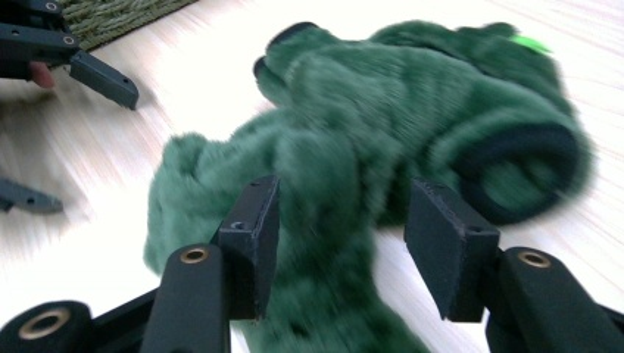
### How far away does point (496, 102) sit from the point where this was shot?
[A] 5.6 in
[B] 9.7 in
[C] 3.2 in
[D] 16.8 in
A

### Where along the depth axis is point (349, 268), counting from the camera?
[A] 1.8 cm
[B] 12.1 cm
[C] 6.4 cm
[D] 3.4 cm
B

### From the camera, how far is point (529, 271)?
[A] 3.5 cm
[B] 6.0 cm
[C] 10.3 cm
B

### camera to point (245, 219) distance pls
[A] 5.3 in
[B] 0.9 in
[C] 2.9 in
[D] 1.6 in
C

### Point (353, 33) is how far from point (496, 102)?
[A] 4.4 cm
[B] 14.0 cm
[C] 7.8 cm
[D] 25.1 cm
B

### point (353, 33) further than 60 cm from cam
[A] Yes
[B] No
B

